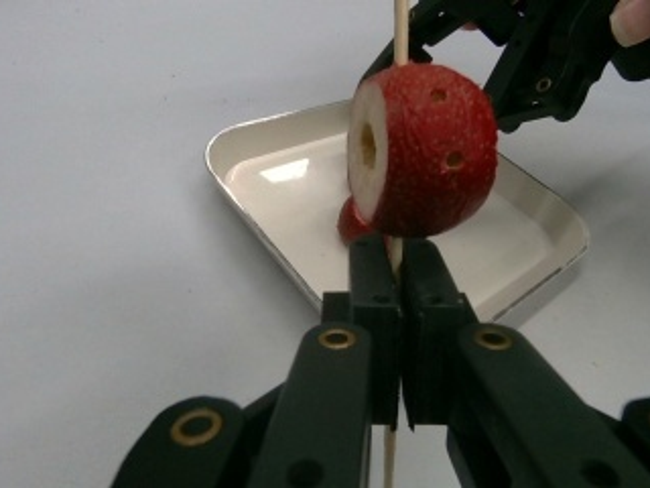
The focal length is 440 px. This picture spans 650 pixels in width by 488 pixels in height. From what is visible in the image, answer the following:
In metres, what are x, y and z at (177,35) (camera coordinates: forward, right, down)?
(0.325, -0.107, -0.152)

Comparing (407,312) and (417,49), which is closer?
(407,312)

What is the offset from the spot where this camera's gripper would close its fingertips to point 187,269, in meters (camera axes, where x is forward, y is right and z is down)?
(0.068, -0.070, 0.003)

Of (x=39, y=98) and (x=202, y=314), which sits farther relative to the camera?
(x=39, y=98)

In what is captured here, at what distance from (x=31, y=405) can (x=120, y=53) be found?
0.785ft

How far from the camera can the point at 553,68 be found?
153mm

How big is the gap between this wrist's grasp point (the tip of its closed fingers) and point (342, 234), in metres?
0.08

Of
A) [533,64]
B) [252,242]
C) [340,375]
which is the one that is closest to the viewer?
[340,375]

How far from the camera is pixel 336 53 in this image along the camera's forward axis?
0.35 m

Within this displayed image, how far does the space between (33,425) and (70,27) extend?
28.2 cm

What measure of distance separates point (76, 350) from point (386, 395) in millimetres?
120

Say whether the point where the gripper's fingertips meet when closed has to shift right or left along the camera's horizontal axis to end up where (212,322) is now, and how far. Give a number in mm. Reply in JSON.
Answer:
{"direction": "left", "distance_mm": 56}

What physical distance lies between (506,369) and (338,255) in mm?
138

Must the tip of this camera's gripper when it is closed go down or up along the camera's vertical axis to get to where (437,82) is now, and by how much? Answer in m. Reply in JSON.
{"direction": "up", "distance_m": 0.031}

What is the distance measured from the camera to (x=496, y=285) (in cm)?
19.8

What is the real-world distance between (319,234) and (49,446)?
123 millimetres

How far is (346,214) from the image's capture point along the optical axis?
0.19m

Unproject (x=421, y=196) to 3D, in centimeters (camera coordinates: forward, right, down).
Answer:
(6.7, 1.5, -0.7)

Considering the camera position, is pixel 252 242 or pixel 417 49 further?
pixel 417 49

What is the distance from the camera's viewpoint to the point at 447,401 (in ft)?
0.24

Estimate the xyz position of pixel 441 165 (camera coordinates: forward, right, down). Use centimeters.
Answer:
(6.3, 1.7, -1.1)

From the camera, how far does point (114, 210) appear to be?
0.20 m

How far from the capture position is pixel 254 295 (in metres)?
0.18

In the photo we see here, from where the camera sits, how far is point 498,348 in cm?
6.4

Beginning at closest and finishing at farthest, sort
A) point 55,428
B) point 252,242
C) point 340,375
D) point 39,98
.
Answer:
point 340,375
point 55,428
point 252,242
point 39,98

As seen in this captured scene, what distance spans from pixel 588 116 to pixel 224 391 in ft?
1.15

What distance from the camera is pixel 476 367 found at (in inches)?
2.37
